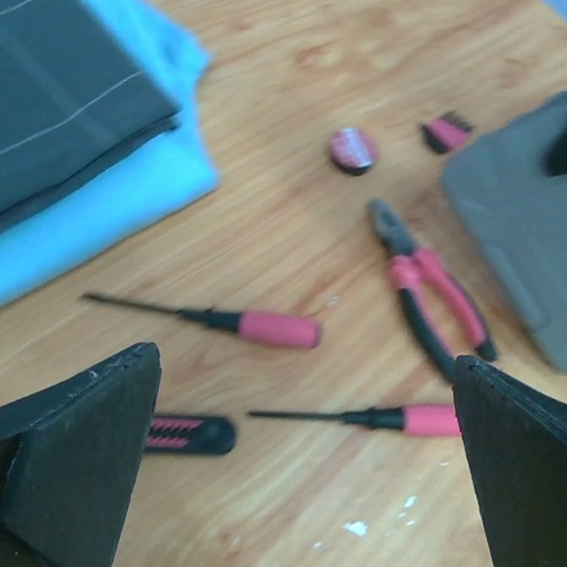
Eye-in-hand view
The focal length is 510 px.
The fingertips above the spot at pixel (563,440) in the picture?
Yes.

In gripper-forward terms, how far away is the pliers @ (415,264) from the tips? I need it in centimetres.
Something like 20.1 centimetres.

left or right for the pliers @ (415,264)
My answer: right.

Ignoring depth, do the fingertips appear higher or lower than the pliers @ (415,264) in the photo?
In the photo, the fingertips appear lower than the pliers @ (415,264).

